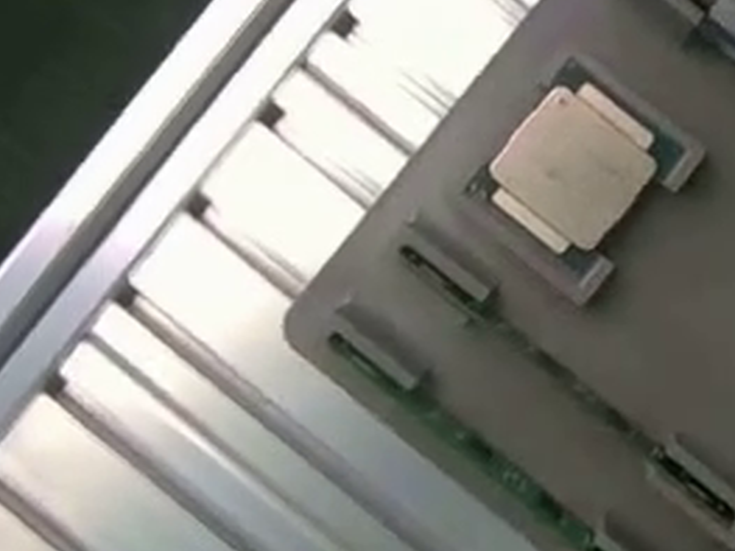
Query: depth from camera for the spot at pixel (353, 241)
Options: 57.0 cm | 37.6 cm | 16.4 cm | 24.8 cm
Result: 37.6 cm
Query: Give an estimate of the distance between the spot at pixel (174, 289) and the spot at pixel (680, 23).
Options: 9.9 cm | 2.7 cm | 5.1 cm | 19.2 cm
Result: 19.2 cm
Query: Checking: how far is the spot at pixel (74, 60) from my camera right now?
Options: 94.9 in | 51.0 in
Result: 51.0 in
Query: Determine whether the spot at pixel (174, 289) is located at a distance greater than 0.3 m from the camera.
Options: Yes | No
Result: Yes
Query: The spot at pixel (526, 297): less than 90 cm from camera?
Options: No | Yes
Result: Yes
